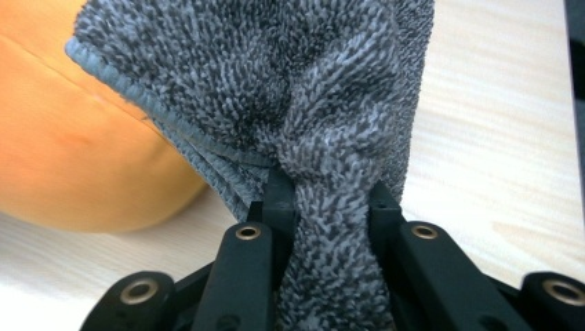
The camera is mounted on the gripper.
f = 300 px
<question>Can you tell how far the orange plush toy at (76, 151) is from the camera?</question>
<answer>Approximately 117 mm.</answer>
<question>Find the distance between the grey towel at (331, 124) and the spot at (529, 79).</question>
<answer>~262 mm</answer>
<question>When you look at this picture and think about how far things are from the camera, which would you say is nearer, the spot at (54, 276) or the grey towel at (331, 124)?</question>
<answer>That would be the grey towel at (331, 124).</answer>
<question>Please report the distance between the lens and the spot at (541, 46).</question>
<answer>Depth: 269 mm.</answer>
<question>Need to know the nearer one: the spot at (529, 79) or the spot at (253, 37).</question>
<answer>Looks like the spot at (253, 37).</answer>
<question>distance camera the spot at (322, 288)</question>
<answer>72 mm, roughly.</answer>
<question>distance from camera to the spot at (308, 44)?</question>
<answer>78 mm.</answer>
